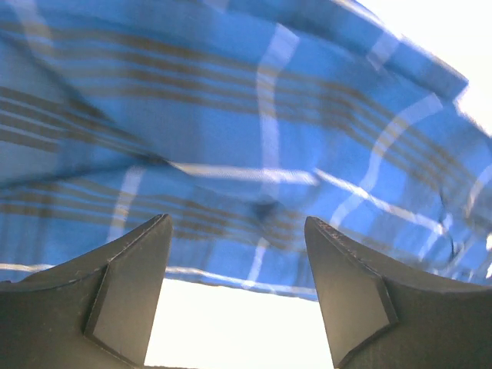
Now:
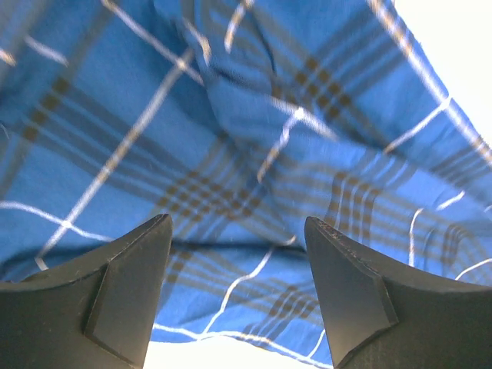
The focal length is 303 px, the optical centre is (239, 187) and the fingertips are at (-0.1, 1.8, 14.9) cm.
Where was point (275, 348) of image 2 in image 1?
[213, 279]
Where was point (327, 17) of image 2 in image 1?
out of view
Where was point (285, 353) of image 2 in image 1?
[226, 282]
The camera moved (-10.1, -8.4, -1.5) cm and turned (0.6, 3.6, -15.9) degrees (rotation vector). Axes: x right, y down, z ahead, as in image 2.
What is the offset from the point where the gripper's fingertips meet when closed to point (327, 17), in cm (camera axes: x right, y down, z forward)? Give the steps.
Same point in image 1: out of view, so can't triangulate
Estimated depth ≈ 14.3 cm
Right of the camera = (x − centre x) × depth ÷ focal length = (327 − 239) × 14.3 ÷ 303 = 4.2 cm
Down from the camera = (y − centre y) × depth ÷ focal length = (17 − 187) × 14.3 ÷ 303 = -8.0 cm
Offset = (right, down, depth) − fingertips = (4.2, -8.0, 14.3) − (-0.1, 1.8, 14.9) = (4.3, -9.8, -0.6) cm
Would closing now pinch that exact spot? no
